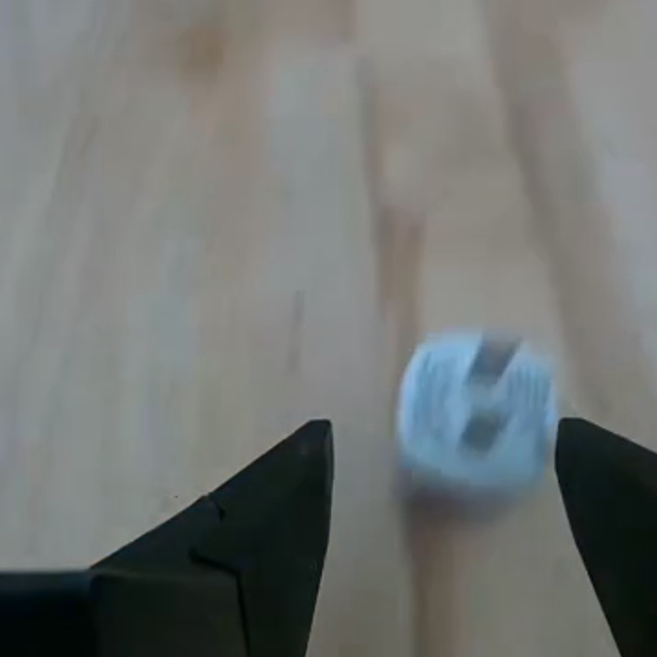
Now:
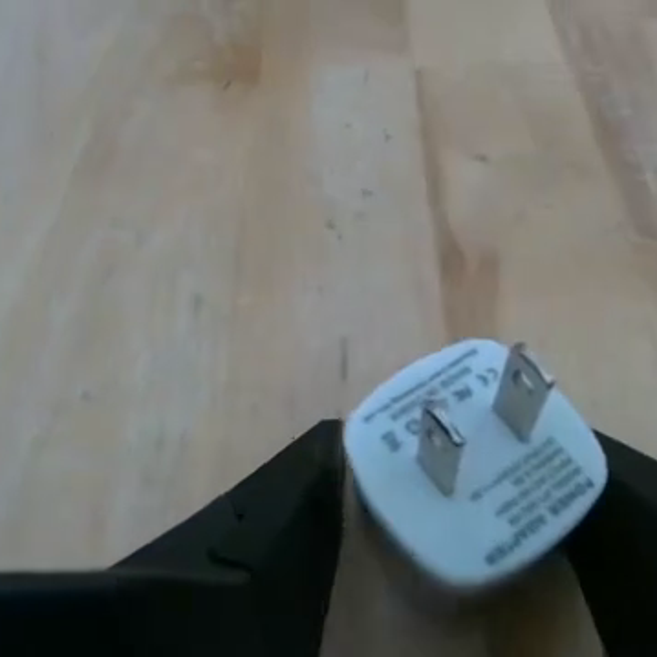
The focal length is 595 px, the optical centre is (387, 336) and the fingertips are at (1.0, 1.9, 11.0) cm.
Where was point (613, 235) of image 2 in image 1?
[515, 214]
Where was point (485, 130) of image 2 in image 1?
[418, 121]
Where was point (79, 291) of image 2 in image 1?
[74, 269]
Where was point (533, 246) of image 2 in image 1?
[451, 223]
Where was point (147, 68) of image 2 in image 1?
[121, 56]
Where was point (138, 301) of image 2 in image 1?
[125, 276]
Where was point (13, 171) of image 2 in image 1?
[6, 155]
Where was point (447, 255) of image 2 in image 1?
[382, 234]
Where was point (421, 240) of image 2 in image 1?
[361, 222]
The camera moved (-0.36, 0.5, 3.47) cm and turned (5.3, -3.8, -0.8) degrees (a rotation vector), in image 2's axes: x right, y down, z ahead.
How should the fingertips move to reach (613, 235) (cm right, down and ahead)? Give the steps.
Match in image 1: (515, 214)
Lens distortion: small
Corrected for the turn = (515, 214) rotated by (-5.3, 3.8, 0.8) degrees = (556, 271)
Disparity in x = 556 − 613 = -57 px
Pixels from centre = 556 − 387 = 169 px
Depth = (focal length × move right − pixels from centre × move ahead) ÷ disparity = (595 × (-0.36) − 169 × 3.47) ÷ (-57) = (-214.2 − 586.43) ÷ (-57) = -800.63 ÷ (-57) = 14.0 cm
Right of the camera = (x − centre x) × depth ÷ focal length = (613 − 387) × 14.0 ÷ 595 = 5.3 cm
Down from the camera = (y − centre y) × depth ÷ focal length = (235 − 336) × 14.0 ÷ 595 = -2.4 cm
Offset = (right, down, depth) − fingertips = (5.3, -2.4, 14.0) − (1.0, 1.9, 11.0) = (4.3, -4.3, 3.0) cm
Between the fingers? no
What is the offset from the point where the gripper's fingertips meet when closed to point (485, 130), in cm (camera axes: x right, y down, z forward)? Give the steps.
Match in image 1: (418, 121)
Lens distortion: small
Corrected for the turn = (418, 121) rotated by (-5.3, 3.8, 0.8) degrees = (459, 181)
Disparity in y = 181 − 130 = 51 px
Pixels from centre = 181 − 336 = -155 px
Depth = (focal length × move down − pixels from centre × move ahead) ÷ disparity = (595 × 0.5 − (-155) × 3.47) ÷ 51 = (297.5 − (-537.85)) ÷ 51 = 835.35 ÷ 51 = 16.4 cm
Right of the camera = (x − centre x) × depth ÷ focal length = (485 − 387) × 16.4 ÷ 595 = 2.7 cm
Down from the camera = (y − centre y) × depth ÷ focal length = (130 − 336) × 16.4 ÷ 595 = -5.7 cm
Offset = (right, down, depth) − fingertips = (2.7, -5.7, 16.4) − (1.0, 1.9, 11.0) = (1.7, -7.6, 5.4) cm
Between the fingers? no
